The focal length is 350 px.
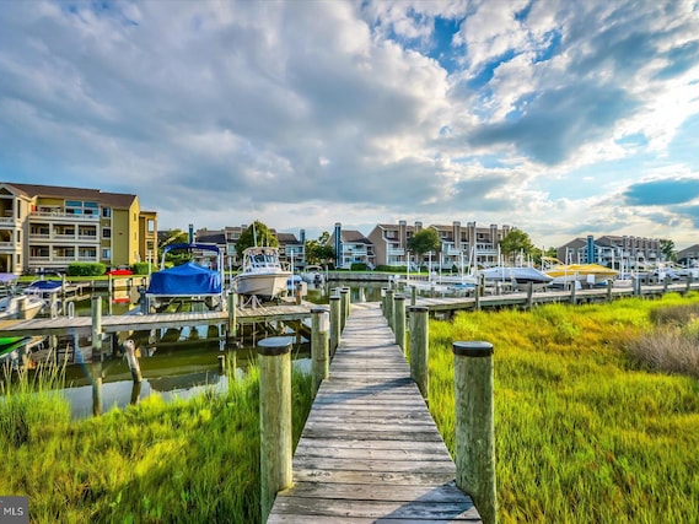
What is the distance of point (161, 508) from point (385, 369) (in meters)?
3.59

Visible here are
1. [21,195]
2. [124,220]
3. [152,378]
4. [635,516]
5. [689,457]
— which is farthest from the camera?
[124,220]

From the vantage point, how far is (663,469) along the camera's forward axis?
360 centimetres

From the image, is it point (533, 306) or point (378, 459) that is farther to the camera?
point (533, 306)

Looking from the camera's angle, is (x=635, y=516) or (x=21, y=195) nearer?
(x=635, y=516)

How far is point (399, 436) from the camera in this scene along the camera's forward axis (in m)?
3.58

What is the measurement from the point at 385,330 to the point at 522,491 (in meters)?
6.03

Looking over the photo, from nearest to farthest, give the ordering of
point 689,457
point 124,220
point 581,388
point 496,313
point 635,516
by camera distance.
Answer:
point 635,516, point 689,457, point 581,388, point 496,313, point 124,220

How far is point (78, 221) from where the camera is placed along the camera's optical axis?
35.8 metres

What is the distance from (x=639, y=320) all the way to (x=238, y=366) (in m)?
14.1

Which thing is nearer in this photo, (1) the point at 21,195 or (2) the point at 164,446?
(2) the point at 164,446

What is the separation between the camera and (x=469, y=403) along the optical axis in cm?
255

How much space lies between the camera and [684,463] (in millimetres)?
3761

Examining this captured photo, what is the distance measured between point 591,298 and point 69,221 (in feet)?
151

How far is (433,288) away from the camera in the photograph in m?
19.7

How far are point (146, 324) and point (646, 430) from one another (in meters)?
11.9

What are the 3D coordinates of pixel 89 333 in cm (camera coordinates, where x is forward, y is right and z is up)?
(993, -767, -211)

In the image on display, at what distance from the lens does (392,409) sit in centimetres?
427

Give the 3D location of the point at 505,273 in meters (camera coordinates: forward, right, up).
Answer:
(19.93, 8.77, -0.65)

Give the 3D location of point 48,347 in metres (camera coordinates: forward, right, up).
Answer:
(11.68, -10.48, -3.01)

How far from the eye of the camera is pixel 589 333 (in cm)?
1103

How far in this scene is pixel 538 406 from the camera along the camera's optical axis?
5.28 m

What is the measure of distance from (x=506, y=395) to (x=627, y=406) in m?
1.61
